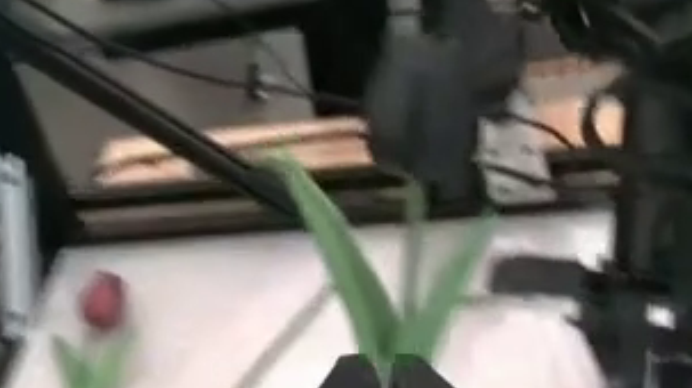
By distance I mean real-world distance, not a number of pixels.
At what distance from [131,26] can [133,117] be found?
36.4 cm

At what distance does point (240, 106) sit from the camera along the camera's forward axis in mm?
854

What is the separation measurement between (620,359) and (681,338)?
3.1 cm

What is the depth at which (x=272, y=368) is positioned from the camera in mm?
550

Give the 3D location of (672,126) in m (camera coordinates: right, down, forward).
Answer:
(0.160, -0.032, 0.376)

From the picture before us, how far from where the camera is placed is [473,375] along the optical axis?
1.729 ft

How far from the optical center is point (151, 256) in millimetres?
670

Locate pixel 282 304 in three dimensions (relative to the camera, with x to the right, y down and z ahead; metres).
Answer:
(-0.053, 0.092, 0.604)

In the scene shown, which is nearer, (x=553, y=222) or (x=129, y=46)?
(x=553, y=222)

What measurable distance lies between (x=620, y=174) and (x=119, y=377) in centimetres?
38.7

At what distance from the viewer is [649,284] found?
381 millimetres

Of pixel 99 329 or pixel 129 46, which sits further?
pixel 129 46

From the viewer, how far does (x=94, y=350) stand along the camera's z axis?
0.58m

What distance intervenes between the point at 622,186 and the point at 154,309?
0.39m

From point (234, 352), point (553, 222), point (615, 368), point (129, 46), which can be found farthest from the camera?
point (129, 46)

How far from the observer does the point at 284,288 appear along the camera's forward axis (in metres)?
0.62

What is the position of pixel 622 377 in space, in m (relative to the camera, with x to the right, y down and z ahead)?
(0.143, 0.096, 0.381)

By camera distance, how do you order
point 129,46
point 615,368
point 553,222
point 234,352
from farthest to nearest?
point 129,46 → point 553,222 → point 234,352 → point 615,368

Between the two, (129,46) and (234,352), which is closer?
(234,352)

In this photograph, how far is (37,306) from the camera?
2.065ft

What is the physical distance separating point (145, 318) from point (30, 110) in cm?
19.5

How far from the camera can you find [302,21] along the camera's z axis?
0.97 meters
